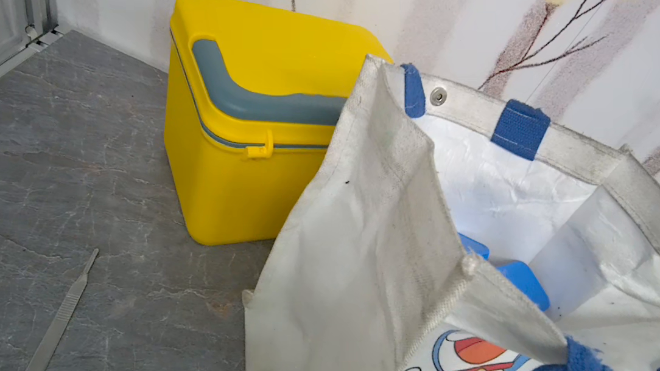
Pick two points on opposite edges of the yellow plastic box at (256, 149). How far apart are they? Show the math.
Real size ≈ 20.1 cm
Edge pixels: (237, 241), (286, 11)
Apparent size = √((286 − 237)² + (241 − 11)²) = 235 px
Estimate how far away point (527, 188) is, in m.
0.348
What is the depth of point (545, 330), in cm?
15.6
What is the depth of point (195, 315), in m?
0.334
